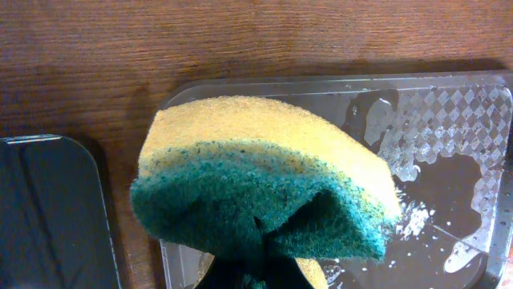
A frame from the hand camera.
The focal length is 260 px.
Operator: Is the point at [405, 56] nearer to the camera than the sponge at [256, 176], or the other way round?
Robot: The sponge at [256, 176].
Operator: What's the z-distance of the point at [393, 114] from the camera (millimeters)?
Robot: 260 mm.
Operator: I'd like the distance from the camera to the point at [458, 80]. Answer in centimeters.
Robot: 27.0 cm.
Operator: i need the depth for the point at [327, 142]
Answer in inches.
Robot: 2.8 in.
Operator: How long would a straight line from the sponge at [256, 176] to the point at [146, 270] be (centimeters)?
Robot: 21.5 cm.
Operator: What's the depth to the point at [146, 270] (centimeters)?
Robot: 22.8 cm.
